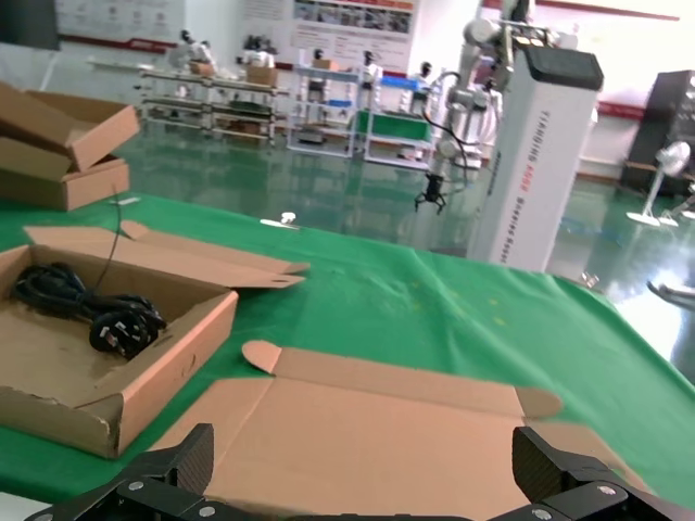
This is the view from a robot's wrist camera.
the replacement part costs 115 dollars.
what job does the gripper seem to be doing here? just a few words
handling or packing cardboard boxes
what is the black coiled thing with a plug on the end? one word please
cable
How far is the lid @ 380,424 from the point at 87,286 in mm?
Straight line: 353 millimetres.
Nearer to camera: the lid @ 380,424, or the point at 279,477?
The point at 279,477.
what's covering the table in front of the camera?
the table is covered with a green cloth.
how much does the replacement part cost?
the replacement part costs 115 dollars.
